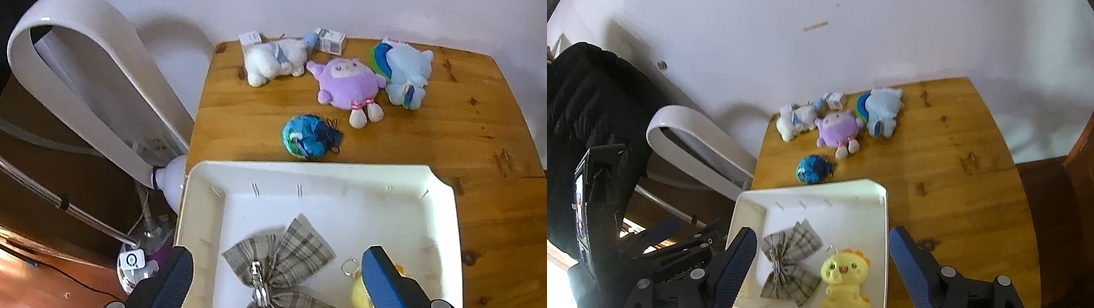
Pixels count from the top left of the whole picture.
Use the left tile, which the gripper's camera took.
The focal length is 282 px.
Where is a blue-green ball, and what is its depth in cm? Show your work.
Location: (304, 136)
Edges: (281, 137), (342, 137)
Size in pixels = 342 - 281 = 61 px
True size ≈ 8.6 cm
Depth = focal length * true size / size in pixels = 282 * 8.6 / 61 = 39.8 cm
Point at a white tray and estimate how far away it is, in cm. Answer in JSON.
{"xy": [319, 175], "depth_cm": 31.9}
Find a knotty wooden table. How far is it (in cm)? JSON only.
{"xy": [493, 192], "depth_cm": 34.3}
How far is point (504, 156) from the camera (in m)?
0.36
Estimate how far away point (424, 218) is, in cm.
31.9
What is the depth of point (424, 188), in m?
0.32
